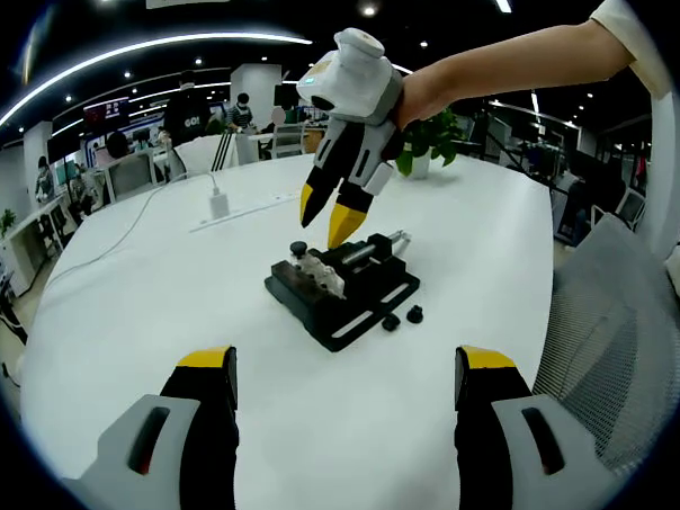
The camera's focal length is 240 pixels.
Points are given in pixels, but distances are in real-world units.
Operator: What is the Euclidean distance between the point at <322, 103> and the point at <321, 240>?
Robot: 24.6 cm
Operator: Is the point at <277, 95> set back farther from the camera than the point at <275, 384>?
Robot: yes
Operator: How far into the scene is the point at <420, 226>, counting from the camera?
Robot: 44.9 cm
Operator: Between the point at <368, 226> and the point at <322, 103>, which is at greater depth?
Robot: the point at <368, 226>
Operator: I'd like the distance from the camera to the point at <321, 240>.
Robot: 39.4 cm
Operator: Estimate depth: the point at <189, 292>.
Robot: 27.1 cm
